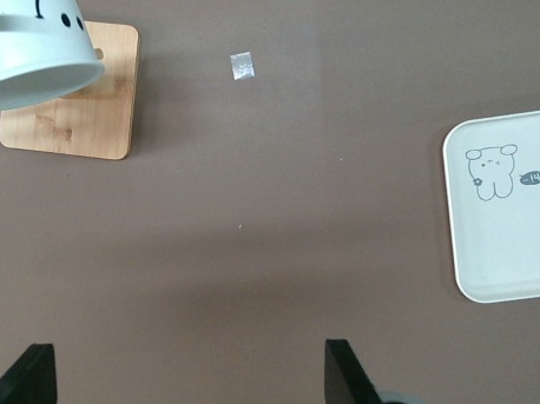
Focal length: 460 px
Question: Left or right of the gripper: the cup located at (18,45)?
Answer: left

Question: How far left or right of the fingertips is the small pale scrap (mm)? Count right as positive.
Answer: 35

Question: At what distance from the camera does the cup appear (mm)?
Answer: 256

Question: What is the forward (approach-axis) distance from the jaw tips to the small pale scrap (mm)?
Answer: 390

